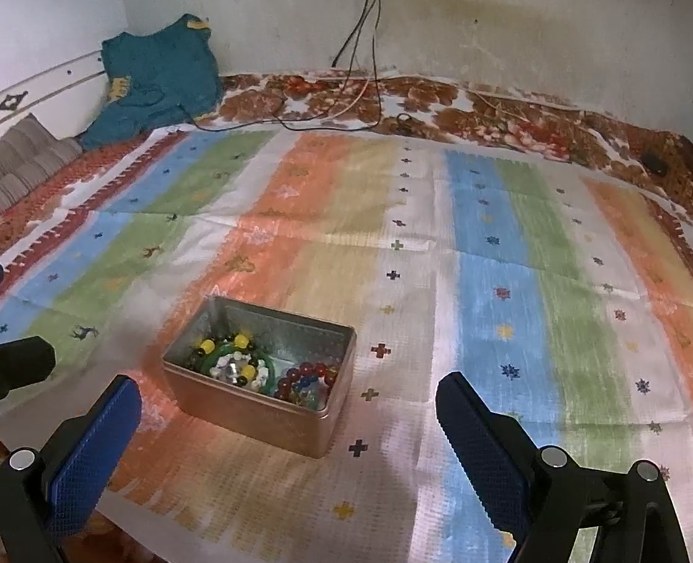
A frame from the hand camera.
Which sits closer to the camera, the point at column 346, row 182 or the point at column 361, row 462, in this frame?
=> The point at column 361, row 462.
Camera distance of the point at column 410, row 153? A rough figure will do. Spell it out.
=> Seventy-four centimetres.
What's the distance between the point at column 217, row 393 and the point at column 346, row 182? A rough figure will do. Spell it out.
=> Forty-six centimetres.
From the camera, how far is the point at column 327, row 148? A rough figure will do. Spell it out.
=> Seventy-four centimetres.
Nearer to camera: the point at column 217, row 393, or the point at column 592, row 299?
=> The point at column 217, row 393.
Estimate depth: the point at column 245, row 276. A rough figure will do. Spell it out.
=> Forty-five centimetres.
